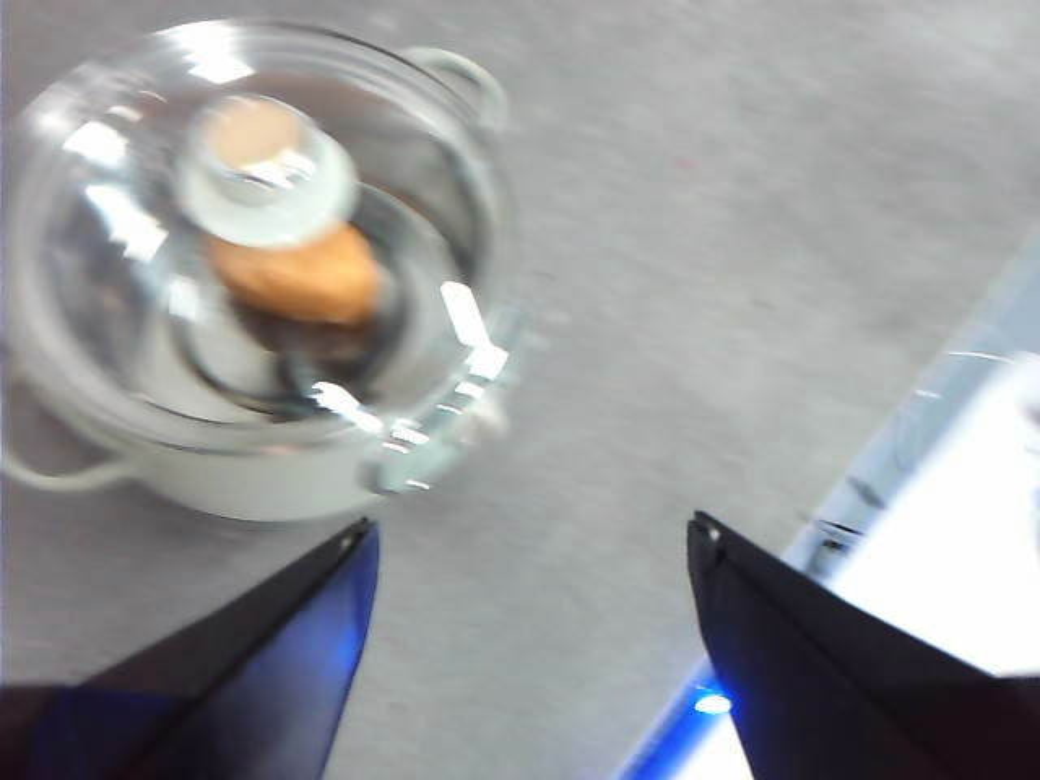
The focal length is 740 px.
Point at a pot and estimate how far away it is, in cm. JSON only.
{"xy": [311, 472], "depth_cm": 34.2}
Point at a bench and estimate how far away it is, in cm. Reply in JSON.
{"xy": [732, 244], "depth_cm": 56.6}
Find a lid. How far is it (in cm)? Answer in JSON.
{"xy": [246, 244], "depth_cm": 31.9}
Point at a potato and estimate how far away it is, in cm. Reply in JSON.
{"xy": [301, 273], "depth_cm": 38.5}
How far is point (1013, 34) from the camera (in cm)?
71.0
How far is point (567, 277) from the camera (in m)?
0.533
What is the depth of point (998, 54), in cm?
69.5
